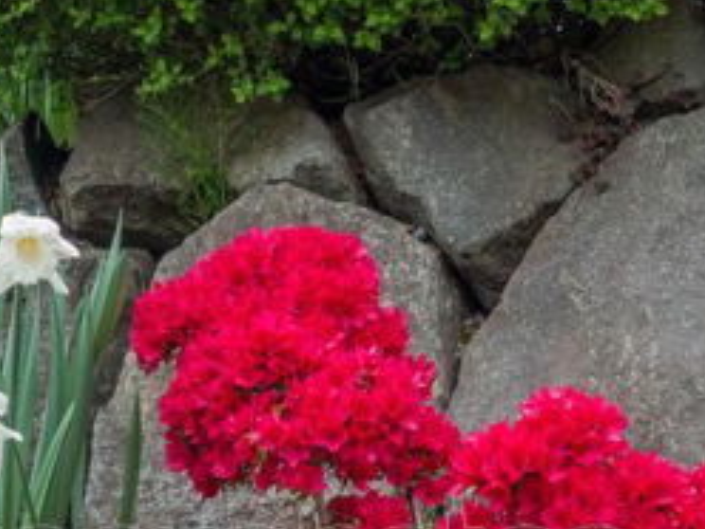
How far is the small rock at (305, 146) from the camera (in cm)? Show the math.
Edge pixels: (226, 180), (361, 180)
Physical size ≈ 30.4 cm
Apparent size = 361 − 226 = 135 px
Focal length ≈ 2070 px
Distance from the camera = focal length × physical size ÷ apparent size = 2070 × 30.4 ÷ 135 = 466.1 cm
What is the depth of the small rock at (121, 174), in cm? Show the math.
Edge pixels: (126, 96), (126, 242)
Physical size ≈ 33.7 cm
Apparent size = 242 − 96 = 146 px
Distance from the camera = focal length × physical size ÷ apparent size = 2070 × 33.7 ÷ 146 = 477.8 cm
